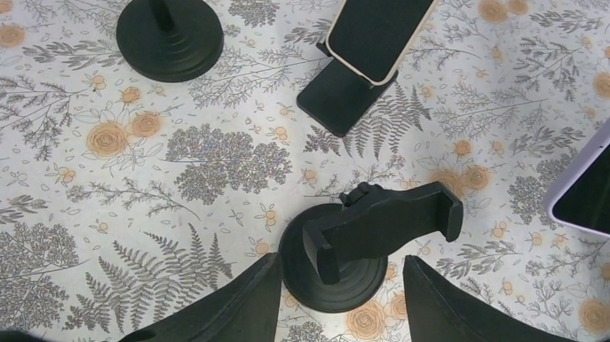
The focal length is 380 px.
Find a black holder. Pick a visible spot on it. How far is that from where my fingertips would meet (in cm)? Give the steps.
Where the fingertips would meet: pixel (344, 264), depth ≈ 14.9 cm
Black holder: pixel (169, 31), depth ≈ 41.2 cm
Forward = object depth - fingertip depth = 41.2 - 14.9 = 26.3 cm
Right of the fingertips ≈ -19.5 cm
Down from the fingertips ≈ -22.1 cm
Total distance = sqrt(forward^2 + right^2 + down^2) = sqrt(26.3^2 + (-19.5)^2 + (-22.1)^2) = 39.5 cm
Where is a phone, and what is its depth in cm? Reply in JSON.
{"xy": [375, 28], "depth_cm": 35.1}
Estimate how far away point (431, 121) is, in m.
0.453
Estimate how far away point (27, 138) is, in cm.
38.3
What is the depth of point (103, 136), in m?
0.394
